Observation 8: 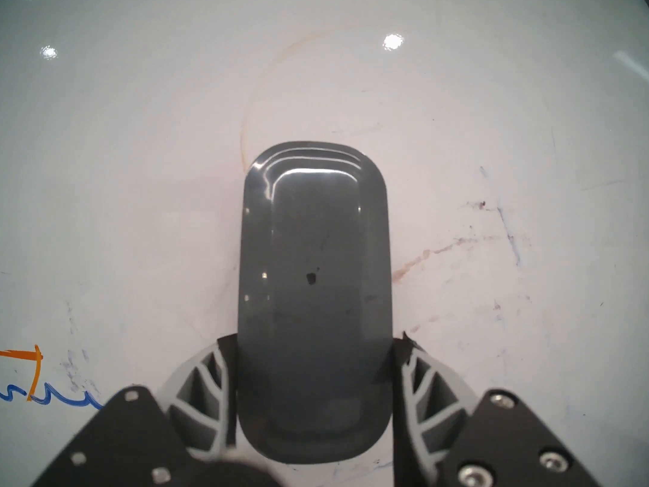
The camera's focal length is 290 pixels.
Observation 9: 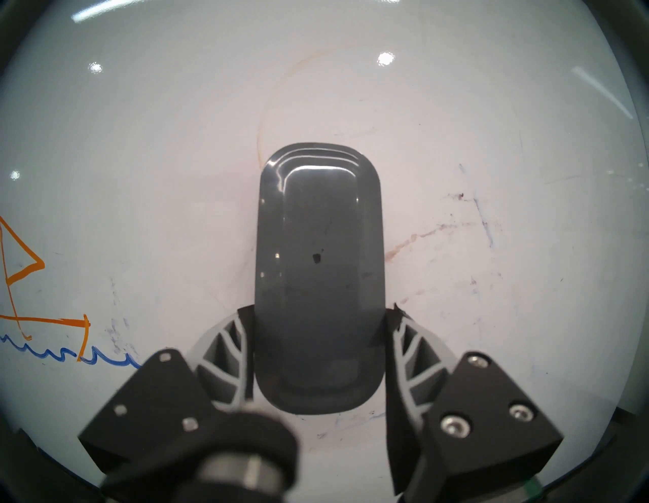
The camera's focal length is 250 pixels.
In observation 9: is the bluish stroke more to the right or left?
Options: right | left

left

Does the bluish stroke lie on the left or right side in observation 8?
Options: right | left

left

